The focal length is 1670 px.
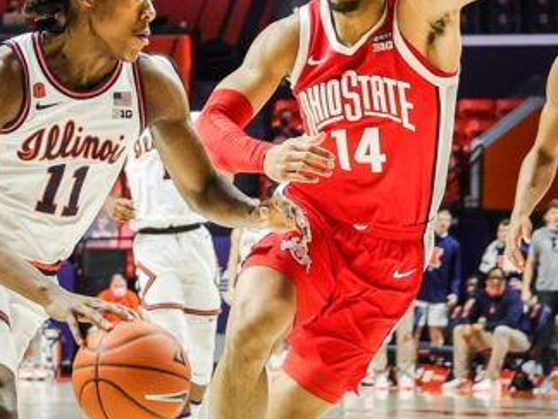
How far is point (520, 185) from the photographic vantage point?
6603mm

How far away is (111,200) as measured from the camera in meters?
8.35

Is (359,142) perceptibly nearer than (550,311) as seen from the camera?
Yes

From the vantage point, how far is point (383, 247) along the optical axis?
5.38 metres

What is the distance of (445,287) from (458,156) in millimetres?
5056

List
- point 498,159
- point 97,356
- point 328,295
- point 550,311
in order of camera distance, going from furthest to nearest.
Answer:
1. point 498,159
2. point 550,311
3. point 328,295
4. point 97,356

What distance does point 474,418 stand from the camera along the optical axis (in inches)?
478

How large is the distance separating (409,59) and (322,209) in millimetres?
557

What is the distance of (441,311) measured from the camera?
58.0 ft

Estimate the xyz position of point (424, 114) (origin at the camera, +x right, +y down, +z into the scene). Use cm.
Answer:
(47, -31, 542)

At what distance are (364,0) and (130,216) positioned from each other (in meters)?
3.18

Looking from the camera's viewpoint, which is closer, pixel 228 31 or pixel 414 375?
pixel 414 375

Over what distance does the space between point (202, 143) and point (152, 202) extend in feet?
13.4

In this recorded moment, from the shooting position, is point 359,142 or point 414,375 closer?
point 359,142

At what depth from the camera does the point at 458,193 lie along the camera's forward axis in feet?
71.9

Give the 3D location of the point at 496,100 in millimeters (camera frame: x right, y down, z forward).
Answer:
(3297, -1645, 25398)

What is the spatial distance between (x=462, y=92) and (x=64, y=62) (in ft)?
73.4

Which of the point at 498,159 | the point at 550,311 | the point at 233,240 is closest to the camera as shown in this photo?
the point at 233,240

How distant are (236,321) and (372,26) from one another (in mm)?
1063

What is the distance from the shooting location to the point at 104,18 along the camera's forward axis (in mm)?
4744

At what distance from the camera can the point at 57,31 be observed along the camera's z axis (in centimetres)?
481

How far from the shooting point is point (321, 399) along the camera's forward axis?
5.36 m

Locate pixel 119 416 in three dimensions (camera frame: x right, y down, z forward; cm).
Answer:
(-41, 53, 430)
